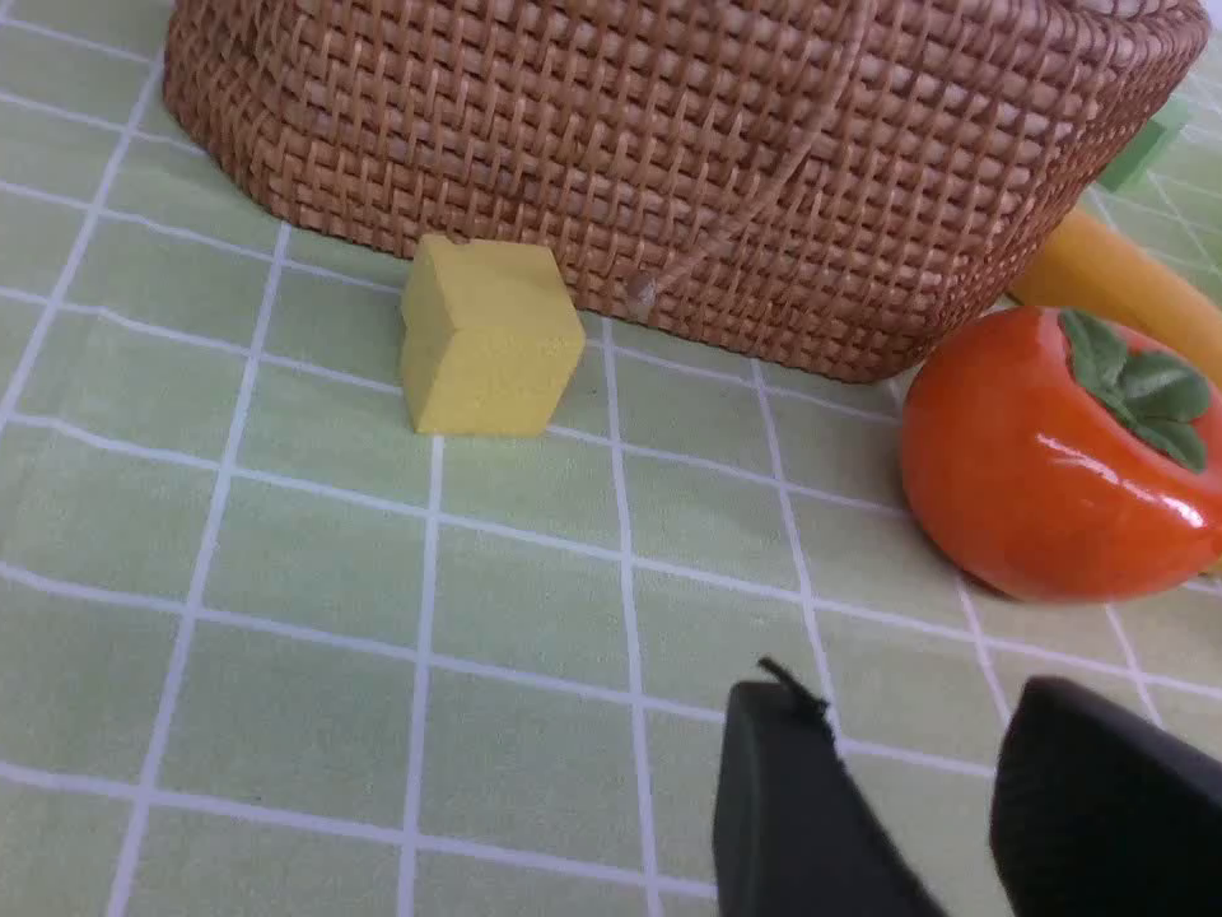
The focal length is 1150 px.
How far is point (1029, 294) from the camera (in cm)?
39.4
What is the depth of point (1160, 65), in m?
0.266
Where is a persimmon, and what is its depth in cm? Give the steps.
Position in the image: (1073, 437)
Edges: (1076, 312), (1076, 601)
Apparent size = 601 - 312 = 289 px
Actual size ~ 7.1 cm
Depth = focal length * actual size / apparent size = 1150 * 7.1 / 289 = 28.3 cm
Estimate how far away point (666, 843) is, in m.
0.226
